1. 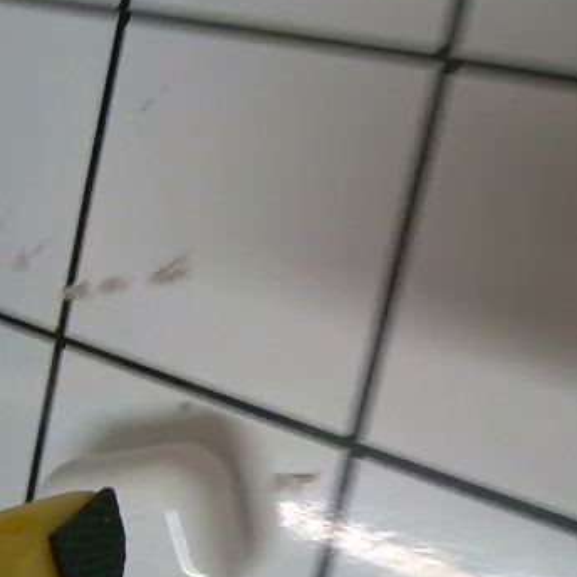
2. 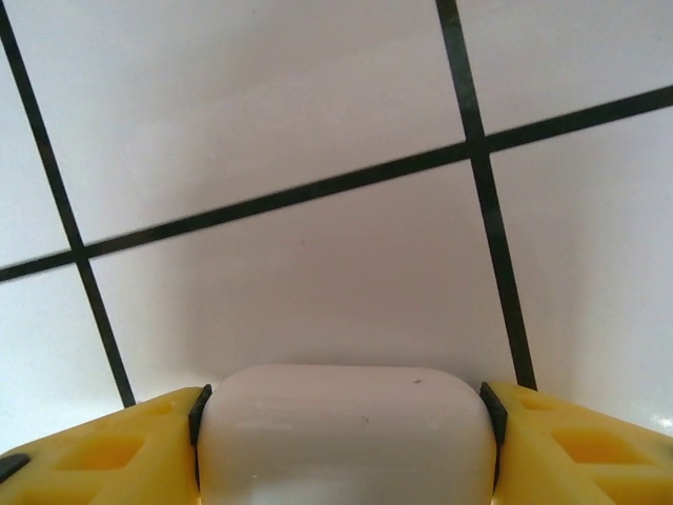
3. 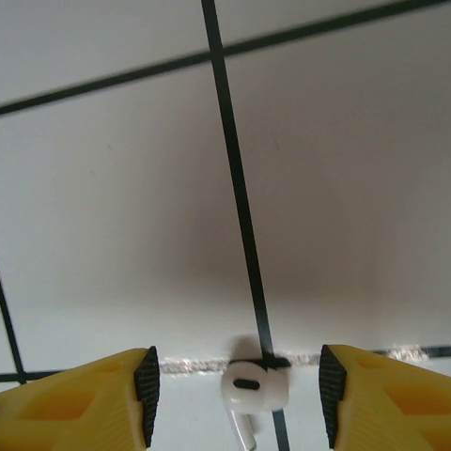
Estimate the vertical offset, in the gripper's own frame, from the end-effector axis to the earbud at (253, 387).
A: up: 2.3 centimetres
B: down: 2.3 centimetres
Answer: B
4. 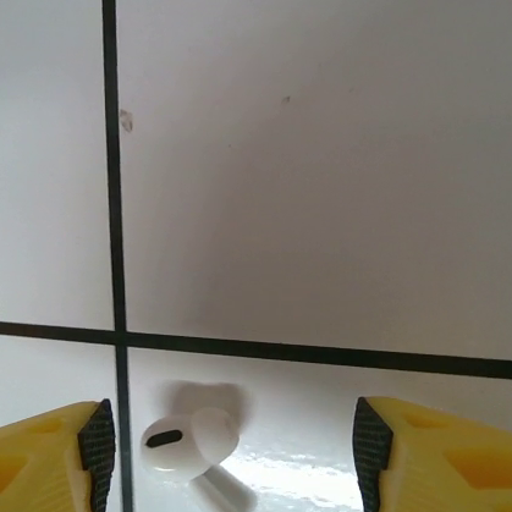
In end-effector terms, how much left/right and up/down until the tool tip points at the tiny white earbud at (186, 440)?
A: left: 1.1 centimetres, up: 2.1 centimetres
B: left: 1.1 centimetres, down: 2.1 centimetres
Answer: B
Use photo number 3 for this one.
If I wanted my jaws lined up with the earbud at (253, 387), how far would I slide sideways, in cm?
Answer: Right: 0.5 centimetres.
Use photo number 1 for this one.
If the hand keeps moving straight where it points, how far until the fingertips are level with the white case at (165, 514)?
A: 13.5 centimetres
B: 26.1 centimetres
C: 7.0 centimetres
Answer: C
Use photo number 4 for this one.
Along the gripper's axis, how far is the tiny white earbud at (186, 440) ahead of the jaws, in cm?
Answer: 1.5 centimetres.
